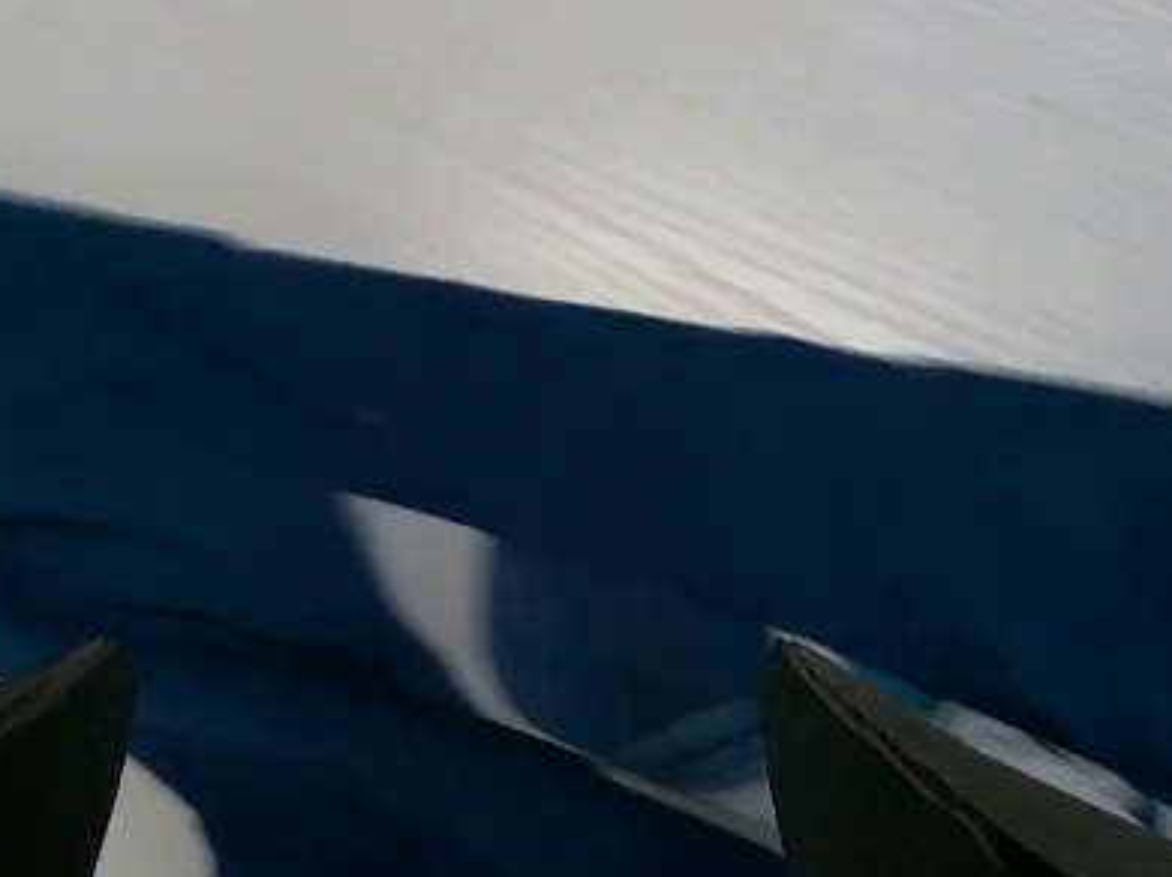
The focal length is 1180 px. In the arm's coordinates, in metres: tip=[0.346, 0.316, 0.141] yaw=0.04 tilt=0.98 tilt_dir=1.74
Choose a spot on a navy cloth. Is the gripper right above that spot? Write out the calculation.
Navy cloth: at (103, 427)
Where the gripper would land: (559, 659)
Offset right in the picture ≈ -0.113 m
Offset up in the picture ≈ 0.056 m
Picture right, in the arm's axes = (cos(yaw), sin(yaw)) = (cos(0.04), sin(0.04)) = (0.999, 0.040)
Picture up, in the arm's axes = (-sin(yaw), cos(yaw)) = (-0.040, 0.999)
Move = offset right * picture right + offset up * picture up = -0.113 * (0.999, 0.040) + 0.056 * (-0.040, 0.999) = (-0.115, 0.051) m
New position = tip + move = (0.346, 0.316) + (-0.115, 0.051) = (0.231, 0.367) m
Length of the move = sqrt((-0.115)^2 + 0.051^2) = 0.126 m
Lined up (within 0.02 m)? 0.126 >= 0.02, so no
